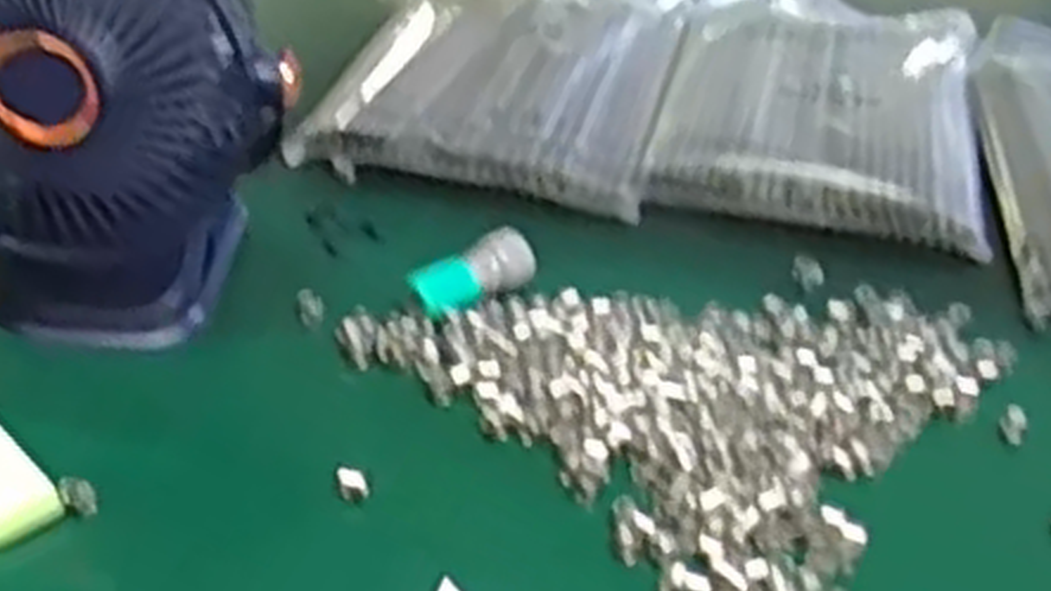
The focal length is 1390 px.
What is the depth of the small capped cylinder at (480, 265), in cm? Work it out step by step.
Endpoints: (420, 302), (530, 245)
Actual span ≈ 5.6 cm
Apparent span = √((530 − 420)² + (302 − 245)²) = 124 px
Distance from the camera = focal length × actual span / apparent span = 1390 × 5.6 / 124 = 62.8 cm
